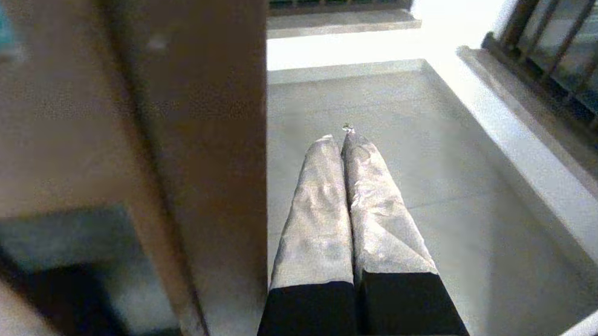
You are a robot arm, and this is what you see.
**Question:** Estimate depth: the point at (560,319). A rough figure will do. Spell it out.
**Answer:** one hundred fifteen centimetres

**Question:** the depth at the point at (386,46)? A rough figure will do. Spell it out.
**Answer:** one hundred eighty-seven centimetres

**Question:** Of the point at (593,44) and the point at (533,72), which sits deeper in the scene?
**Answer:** the point at (533,72)

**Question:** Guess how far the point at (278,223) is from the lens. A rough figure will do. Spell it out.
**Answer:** one hundred thirty-two centimetres

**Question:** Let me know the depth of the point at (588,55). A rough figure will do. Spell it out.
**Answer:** one hundred twenty-eight centimetres

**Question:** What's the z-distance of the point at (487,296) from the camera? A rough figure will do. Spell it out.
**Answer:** one hundred nineteen centimetres

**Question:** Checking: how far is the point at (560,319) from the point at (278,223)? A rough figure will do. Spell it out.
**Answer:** ninety-one centimetres

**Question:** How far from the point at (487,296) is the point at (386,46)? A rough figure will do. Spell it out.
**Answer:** one hundred twenty centimetres

